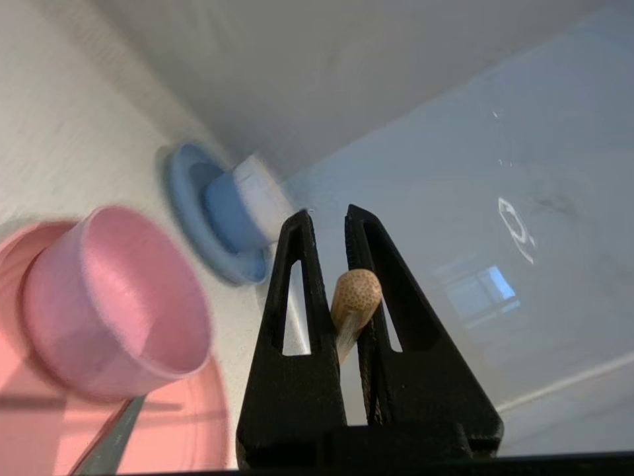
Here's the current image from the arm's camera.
**Question:** In this image, which is closer: point [468, 237] or point [512, 329]? Return JSON.
**Answer:** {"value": "point [512, 329]"}

**Question:** Which is further off, point [71, 263] or point [632, 364]? Return JSON.
**Answer:** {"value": "point [632, 364]"}

**Question:** Estimate the distance from the camera to point [119, 435]. In metres, please. No need to be exact. Return JSON.
**Answer:** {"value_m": 0.22}

**Question:** For this photo, is point [431, 250] or point [35, 250] closer to the camera? Return JSON.
**Answer:** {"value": "point [35, 250]"}

